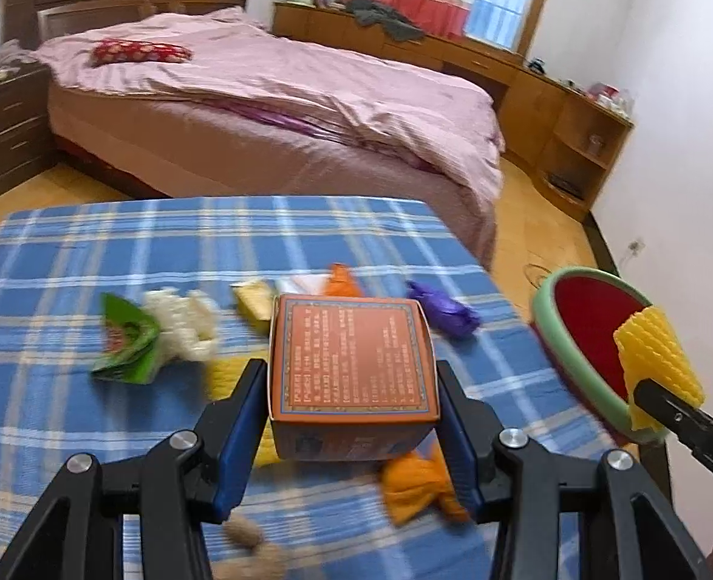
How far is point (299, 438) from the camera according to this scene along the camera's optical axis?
102mm

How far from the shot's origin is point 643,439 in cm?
27.0

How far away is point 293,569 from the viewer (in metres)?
0.161

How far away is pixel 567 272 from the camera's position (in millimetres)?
418

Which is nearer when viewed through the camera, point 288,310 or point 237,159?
point 288,310

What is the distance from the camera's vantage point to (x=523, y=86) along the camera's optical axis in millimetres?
2447

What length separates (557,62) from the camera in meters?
2.533

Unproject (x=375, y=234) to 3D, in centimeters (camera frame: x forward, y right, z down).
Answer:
(42.1, 2.1, -6.2)

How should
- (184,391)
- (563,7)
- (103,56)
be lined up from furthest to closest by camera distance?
(563,7)
(103,56)
(184,391)

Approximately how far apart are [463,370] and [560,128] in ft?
8.899

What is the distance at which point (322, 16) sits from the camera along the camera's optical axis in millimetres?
2716

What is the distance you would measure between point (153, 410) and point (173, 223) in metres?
0.216

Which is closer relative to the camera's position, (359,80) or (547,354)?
(547,354)

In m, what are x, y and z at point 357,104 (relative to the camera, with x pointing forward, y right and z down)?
(0.922, 0.003, -0.498)

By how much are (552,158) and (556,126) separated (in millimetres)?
247

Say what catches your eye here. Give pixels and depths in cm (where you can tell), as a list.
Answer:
- orange cardboard box (352,357): 10.9 cm
- dark nightstand (6,125)
- green wrapper (127,345): 22.1 cm
- purple wrapper (446,310): 31.7 cm
- white foam net (182,320)
- bin (583,332): 47.0 cm

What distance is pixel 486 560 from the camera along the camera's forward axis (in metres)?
0.178

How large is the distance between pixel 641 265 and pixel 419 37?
2490 mm
